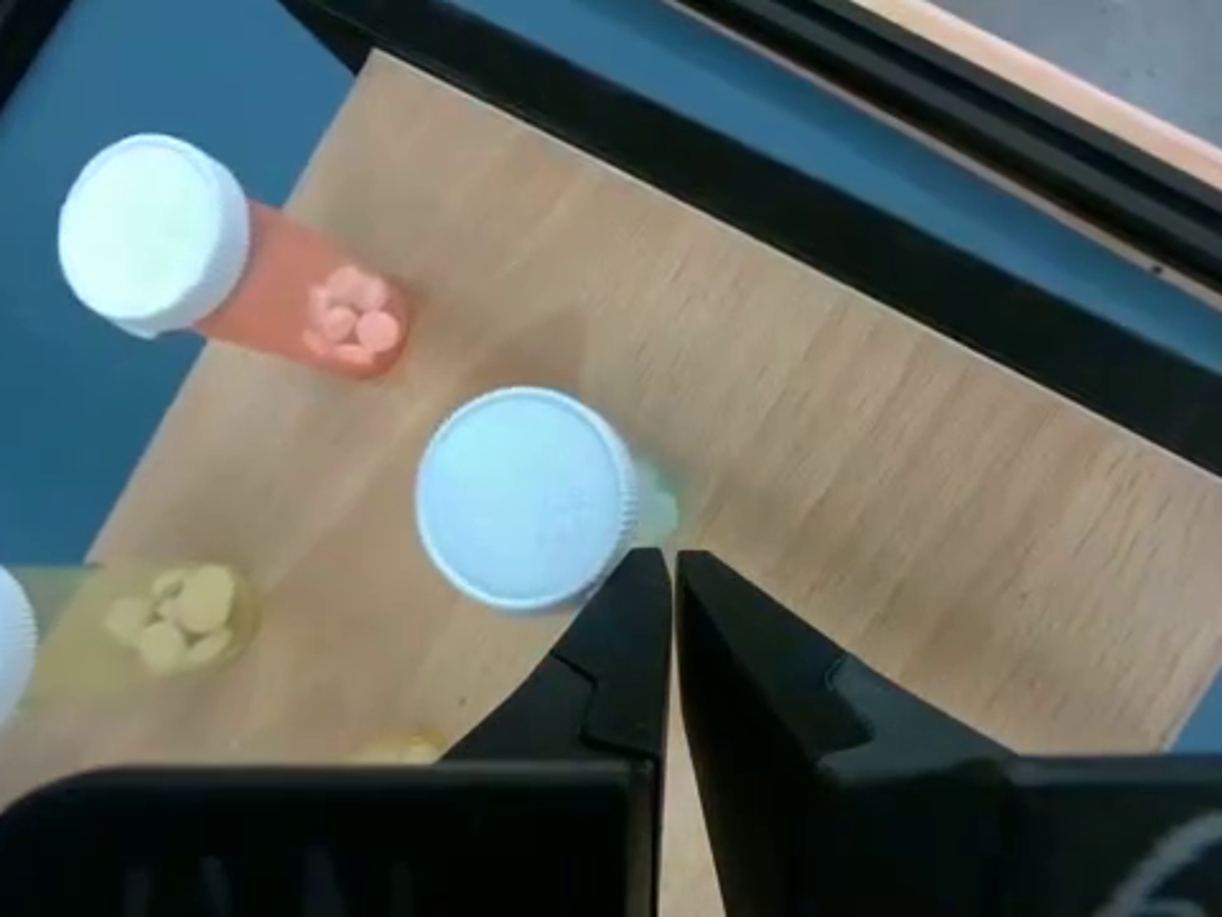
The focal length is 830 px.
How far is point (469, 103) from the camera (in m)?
0.171
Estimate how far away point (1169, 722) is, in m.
0.135
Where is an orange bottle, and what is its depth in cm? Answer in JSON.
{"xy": [184, 255], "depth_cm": 11.2}
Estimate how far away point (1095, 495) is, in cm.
13.9
